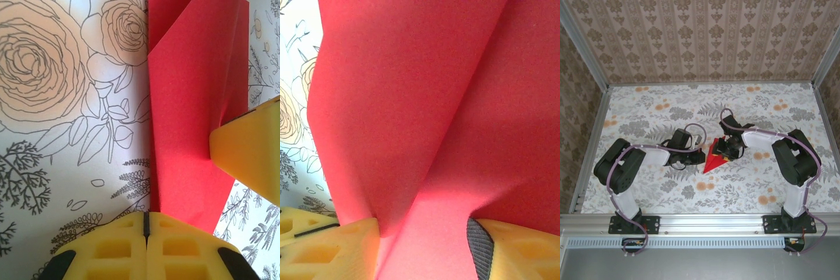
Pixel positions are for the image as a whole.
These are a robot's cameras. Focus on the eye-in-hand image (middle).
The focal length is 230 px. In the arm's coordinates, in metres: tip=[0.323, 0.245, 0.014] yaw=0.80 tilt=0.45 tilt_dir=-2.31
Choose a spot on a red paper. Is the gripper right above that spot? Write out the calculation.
Red paper: pixel (430, 116)
Spot straight below the gripper: (432, 220)
Error right in the picture ≈ 0.001 m
Error up in the picture ≈ 0.048 m
Picture right, in the arm's axes = (cos(yaw), sin(yaw)) = (cos(0.80), sin(0.80)) = (0.697, 0.717)
Picture up, in the arm's axes = (-sin(yaw), cos(yaw)) = (-0.717, 0.697)
Move = error right × picture right + error up × picture up = 0.001 × (0.697, 0.717) + 0.048 × (-0.717, 0.697) = (-0.034, 0.034) m
Target = tip + move = (0.323, 0.245) + (-0.034, 0.034) = (0.289, 0.279) m
Distance to move = √((-0.034)² + 0.034²) = 0.048 m
Lined up (within 0.02 m)? 0.048 ≥ 0.02, so no
